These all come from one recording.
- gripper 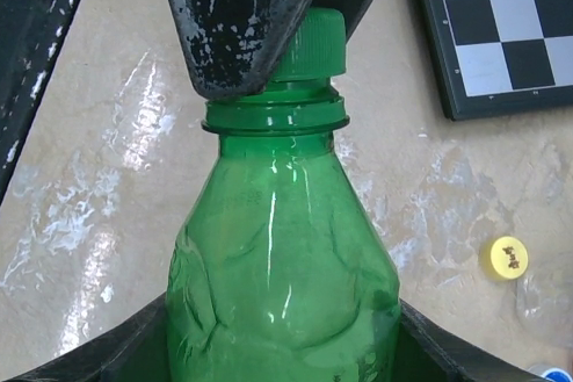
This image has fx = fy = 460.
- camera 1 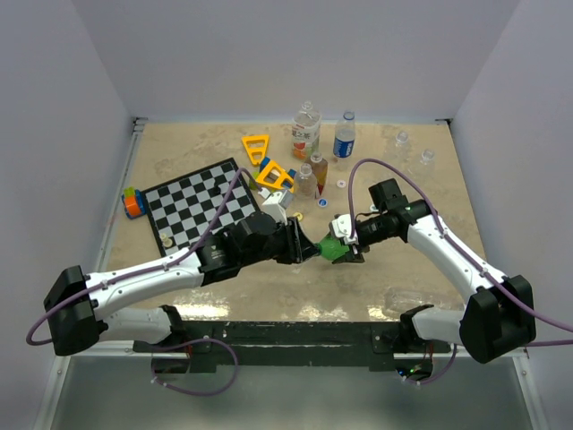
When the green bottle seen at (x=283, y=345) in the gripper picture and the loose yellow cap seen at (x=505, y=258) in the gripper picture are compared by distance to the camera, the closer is the green bottle.
